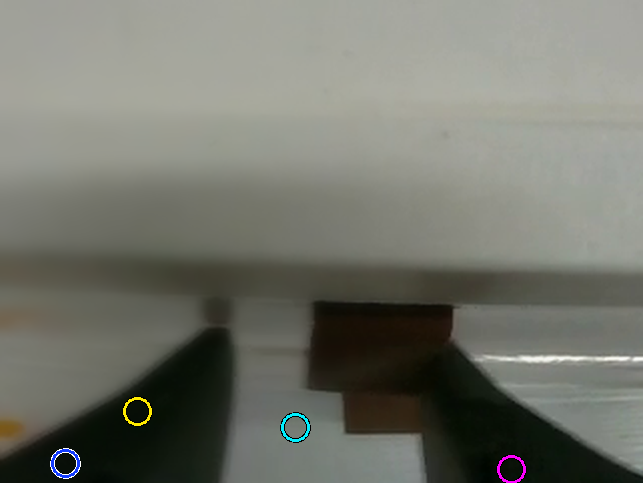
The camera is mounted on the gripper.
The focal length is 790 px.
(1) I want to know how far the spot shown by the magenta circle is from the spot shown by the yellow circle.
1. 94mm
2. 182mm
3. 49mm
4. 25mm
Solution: 3
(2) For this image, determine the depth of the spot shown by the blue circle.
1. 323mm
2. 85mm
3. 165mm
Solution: 2
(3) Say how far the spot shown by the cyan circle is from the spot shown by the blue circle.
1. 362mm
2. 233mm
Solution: 2
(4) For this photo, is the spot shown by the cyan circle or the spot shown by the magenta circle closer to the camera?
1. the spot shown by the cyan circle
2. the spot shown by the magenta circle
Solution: 2
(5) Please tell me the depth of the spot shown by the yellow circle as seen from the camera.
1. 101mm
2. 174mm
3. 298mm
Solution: 1
